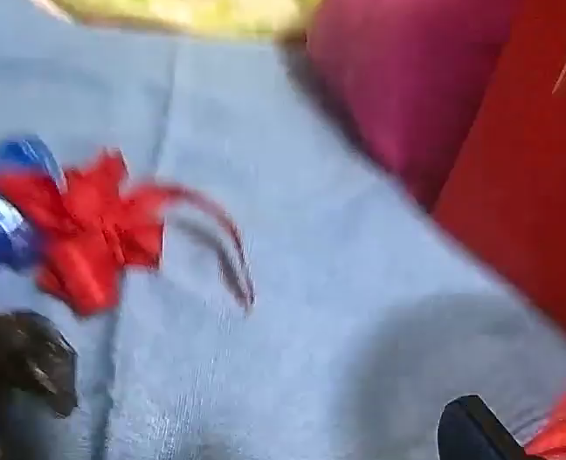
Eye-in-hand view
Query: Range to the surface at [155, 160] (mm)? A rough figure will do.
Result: 416 millimeters
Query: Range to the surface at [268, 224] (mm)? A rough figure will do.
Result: 385 millimeters
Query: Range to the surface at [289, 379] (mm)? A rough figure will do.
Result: 284 millimeters
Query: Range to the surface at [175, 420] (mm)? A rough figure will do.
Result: 243 millimeters
